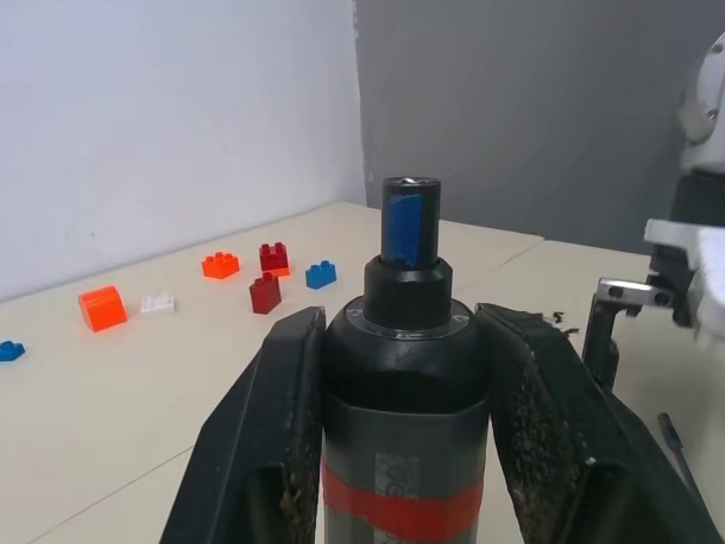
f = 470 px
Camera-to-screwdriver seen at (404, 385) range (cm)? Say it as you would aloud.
eight centimetres
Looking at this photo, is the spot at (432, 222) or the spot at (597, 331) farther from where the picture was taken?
the spot at (597, 331)
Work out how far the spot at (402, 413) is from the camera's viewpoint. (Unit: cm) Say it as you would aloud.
eight centimetres
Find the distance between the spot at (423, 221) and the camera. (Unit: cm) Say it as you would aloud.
eight centimetres
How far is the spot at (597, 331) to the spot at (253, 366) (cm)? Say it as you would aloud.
twenty-one centimetres
